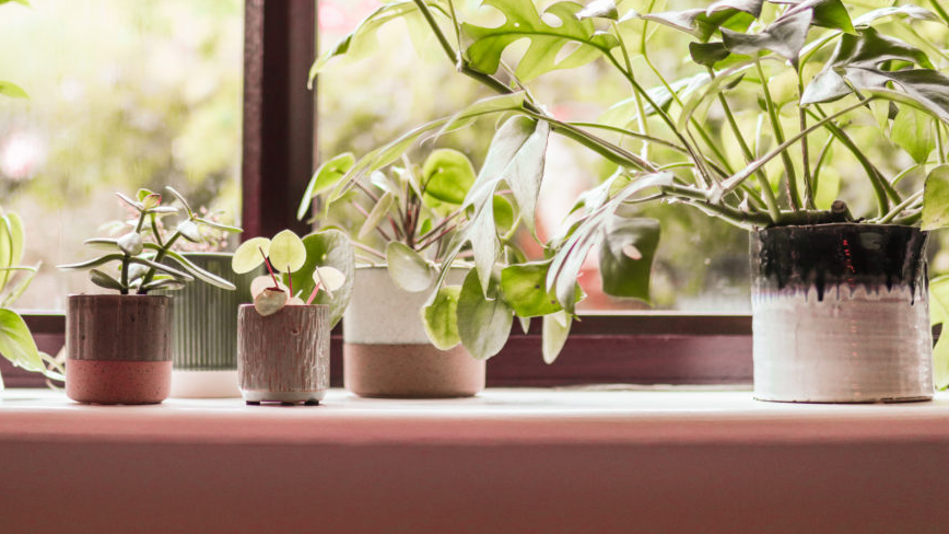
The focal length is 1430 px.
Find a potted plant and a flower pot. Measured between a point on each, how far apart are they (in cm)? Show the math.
Potted plant: pixel (403, 271), depth ≈ 104.9 cm
Flower pot: pixel (841, 313), depth ≈ 99.7 cm
Gap in the image plane ≈ 30.4 cm
Depth gap = 104.9 - 99.7 = 5.2 cm
Straight-line distance = √(gap in the image plane² + depth gap²) = √(30.4² + 5.2²) = 30.8 cm
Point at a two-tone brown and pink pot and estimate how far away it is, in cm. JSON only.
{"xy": [118, 349], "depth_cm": 102.0}
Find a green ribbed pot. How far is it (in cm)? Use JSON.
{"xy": [207, 331], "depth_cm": 115.4}
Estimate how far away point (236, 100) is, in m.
1.339
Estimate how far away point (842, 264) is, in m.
0.998
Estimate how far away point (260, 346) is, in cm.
101.3
